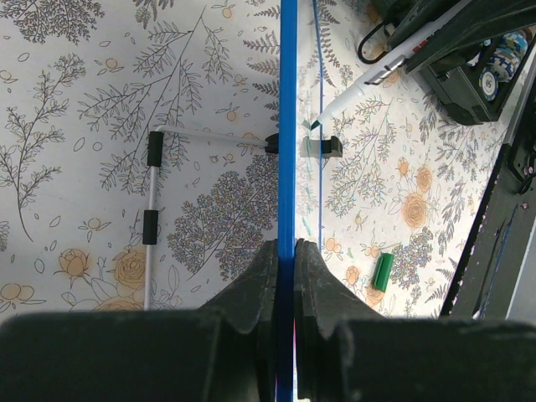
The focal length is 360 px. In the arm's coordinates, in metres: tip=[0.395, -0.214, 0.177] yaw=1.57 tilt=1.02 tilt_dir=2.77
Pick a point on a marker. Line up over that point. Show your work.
Marker: at (404, 50)
Spot straight below the gripper: (191, 235)
Gap right in the picture: about 0.069 m
Gap up in the picture: about 0.101 m
Picture right, in the arm's axes = (cos(yaw), sin(yaw)) = (cos(1.57), sin(1.57)) = (0.001, 1.000)
Picture up, in the arm's axes = (-sin(yaw), cos(yaw)) = (-1.000, 0.001)
Move = gap right * picture right + gap up * picture up = 0.069 * (0.001, 1.000) + 0.101 * (-1.000, 0.001) = (-0.101, 0.069) m
Goal = tip + move = (0.395, -0.214) + (-0.101, 0.069) = (0.294, -0.145) m
Length of the move = sqrt((-0.101)^2 + 0.069^2) = 0.122 m
Already lined up (within 0.02 m)? 0.122 >= 0.02, so no
